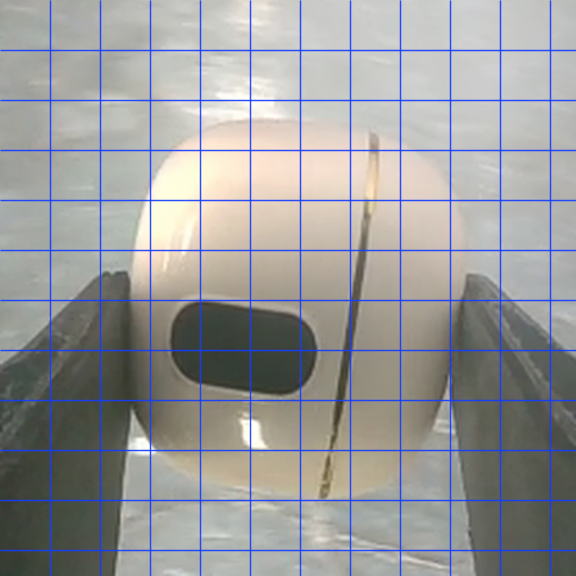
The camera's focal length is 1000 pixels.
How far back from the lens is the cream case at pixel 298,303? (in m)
0.126 meters

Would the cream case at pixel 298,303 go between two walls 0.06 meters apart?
yep

